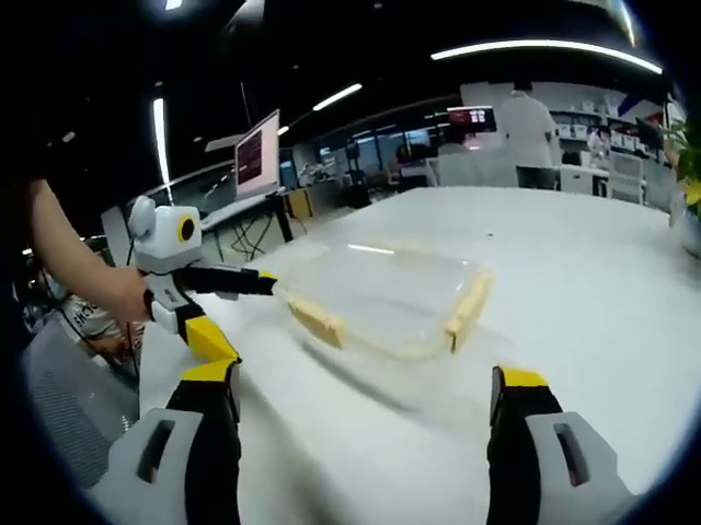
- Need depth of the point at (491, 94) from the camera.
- 3244 mm
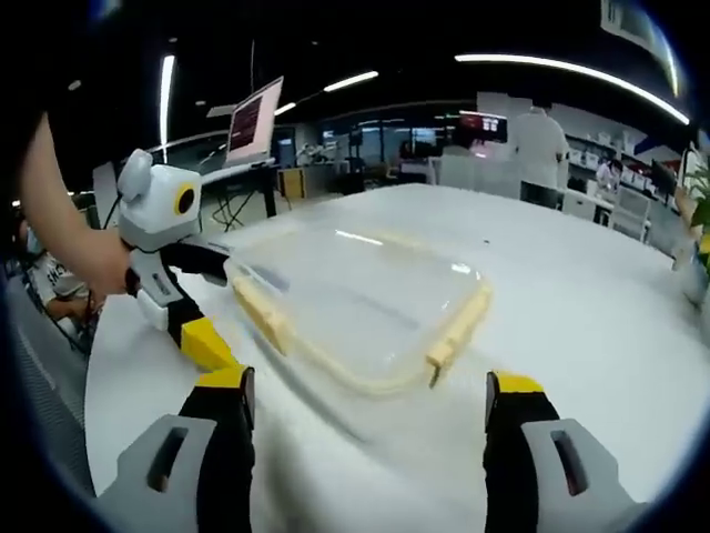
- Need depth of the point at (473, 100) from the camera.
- 3637 mm
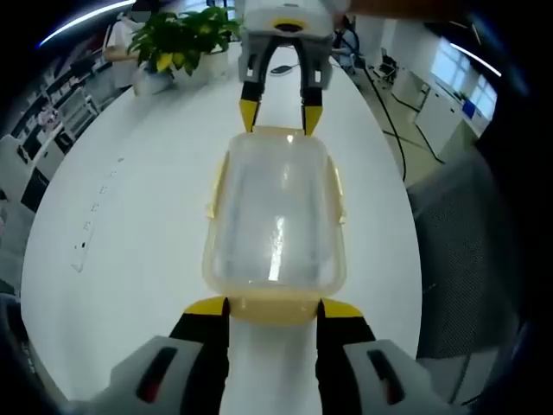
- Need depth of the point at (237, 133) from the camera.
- 321 mm
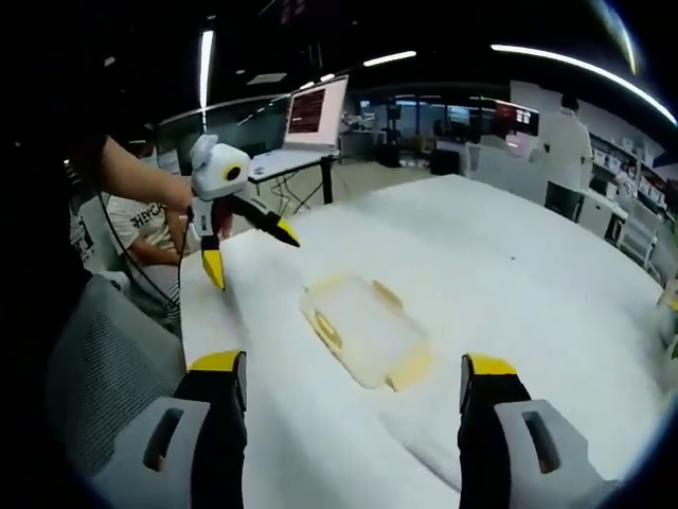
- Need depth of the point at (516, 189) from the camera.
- 1011 mm
